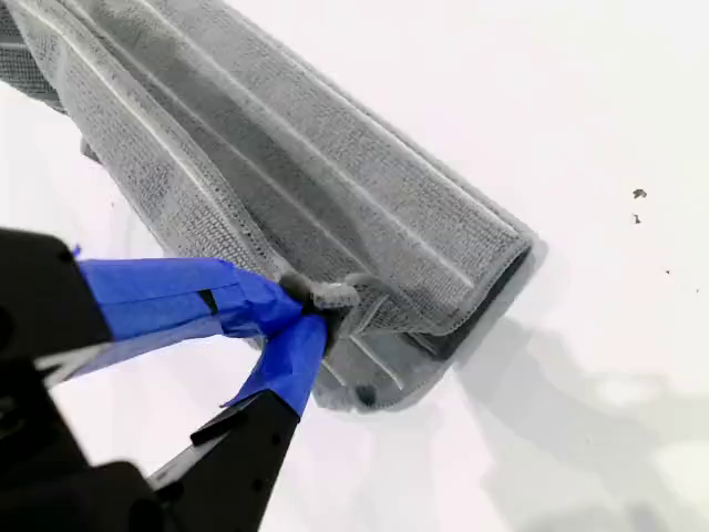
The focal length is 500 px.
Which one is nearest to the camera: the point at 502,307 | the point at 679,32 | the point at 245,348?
the point at 679,32

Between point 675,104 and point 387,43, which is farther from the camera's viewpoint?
point 387,43

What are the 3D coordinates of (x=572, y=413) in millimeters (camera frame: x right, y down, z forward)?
(83, 58, 196)

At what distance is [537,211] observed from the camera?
19.4cm

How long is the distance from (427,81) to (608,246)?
9.9cm

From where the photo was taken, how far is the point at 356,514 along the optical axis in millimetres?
271

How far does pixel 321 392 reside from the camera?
275 mm

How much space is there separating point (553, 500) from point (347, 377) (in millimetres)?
109

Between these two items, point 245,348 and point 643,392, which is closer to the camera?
point 643,392

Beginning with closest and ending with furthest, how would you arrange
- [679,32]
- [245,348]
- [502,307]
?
[679,32]
[502,307]
[245,348]

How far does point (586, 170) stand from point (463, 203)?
4.5 cm

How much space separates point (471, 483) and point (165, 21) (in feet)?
0.980

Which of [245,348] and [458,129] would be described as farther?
[245,348]

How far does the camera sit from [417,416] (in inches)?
9.44

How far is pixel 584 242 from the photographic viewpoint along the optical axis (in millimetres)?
186

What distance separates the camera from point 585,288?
18.7 centimetres

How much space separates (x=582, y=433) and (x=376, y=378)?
96 millimetres

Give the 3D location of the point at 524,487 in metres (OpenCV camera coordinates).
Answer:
(0.069, 0.093, 0.211)

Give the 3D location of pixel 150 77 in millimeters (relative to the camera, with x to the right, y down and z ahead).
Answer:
(-124, -112, 299)

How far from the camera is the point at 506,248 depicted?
191 millimetres

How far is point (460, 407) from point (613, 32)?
0.158m

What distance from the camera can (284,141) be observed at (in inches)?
9.79

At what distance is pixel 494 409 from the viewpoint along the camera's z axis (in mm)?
215
